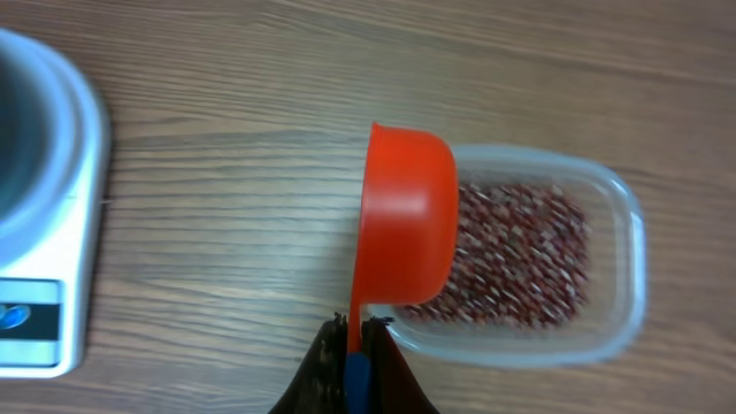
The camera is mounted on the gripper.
[request] Identify the one closer to the camera: the surface at <524, 178> or the surface at <652, 53>.
a. the surface at <652, 53> b. the surface at <524, 178>
[reply] b. the surface at <524, 178>
[request] If you stretched a string from the surface at <694, 36> straight to the surface at <599, 148>, how long would it be?
a. 14 cm b. 9 cm c. 4 cm d. 6 cm
[reply] a. 14 cm
[request] How far is it from the surface at <311, 144> over to the surface at <315, 229>?
a. 9 cm b. 6 cm
[reply] b. 6 cm
[request] Tell me the distance from the viewpoint to the surface at <599, 148>.
a. 51 cm b. 17 cm c. 87 cm d. 30 cm
[reply] d. 30 cm
[request] What's the depth to the surface at <315, 229>?
a. 27 cm b. 55 cm c. 13 cm
[reply] a. 27 cm
[request] At what distance from the camera does the surface at <311, 144> appear?
a. 28 cm b. 43 cm
[reply] a. 28 cm
